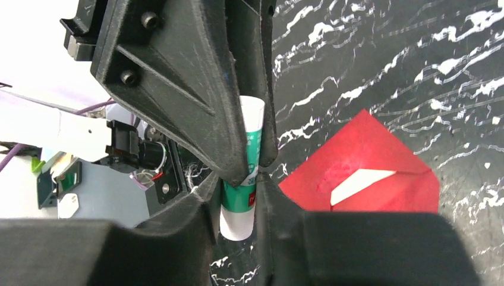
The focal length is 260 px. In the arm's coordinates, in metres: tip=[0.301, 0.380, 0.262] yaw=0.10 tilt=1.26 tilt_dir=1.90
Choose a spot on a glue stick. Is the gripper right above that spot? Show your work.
Glue stick: pixel (238, 198)
Spot straight below the gripper: (345, 204)
Error right in the picture ≈ 0.006 m, after correcting for the viewing angle (in raw pixels, the point is left of the landing spot)
Error up in the picture ≈ -0.014 m, after correcting for the viewing angle (in raw pixels, the point is above the landing spot)
Picture right, in the arm's axes = (cos(yaw), sin(yaw)) = (cos(0.10), sin(0.10)) = (0.995, 0.100)
Picture up, in the arm's axes = (-sin(yaw), cos(yaw)) = (-0.100, 0.995)
Move = error right * picture right + error up * picture up = 0.006 * (0.995, 0.100) + (-0.014) * (-0.100, 0.995) = (0.007, -0.013) m
Goal = tip + move = (0.301, 0.380) + (0.007, -0.013) = (0.308, 0.367) m
Distance to move = sqrt(0.007^2 + (-0.013)^2) = 0.015 m
Lined up (within 0.02 m)? 0.015 < 0.02, so yes
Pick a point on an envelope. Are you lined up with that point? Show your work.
Envelope: pixel (362, 175)
Spot straight below the gripper: (345, 204)
Error right in the picture ≈ 0.026 m
Error up in the picture ≈ 0.035 m
Picture right, in the arm's axes = (cos(yaw), sin(yaw)) = (cos(0.10), sin(0.10)) = (0.995, 0.100)
Picture up, in the arm's axes = (-sin(yaw), cos(yaw)) = (-0.100, 0.995)
Move = error right * picture right + error up * picture up = 0.026 * (0.995, 0.100) + 0.035 * (-0.100, 0.995) = (0.022, 0.037) m
Goal = tip + move = (0.301, 0.380) + (0.022, 0.037) = (0.323, 0.417) m
Distance to move = sqrt(0.022^2 + 0.037^2) = 0.043 m
Lined up (within 0.02 m)? 0.043 >= 0.02, so no
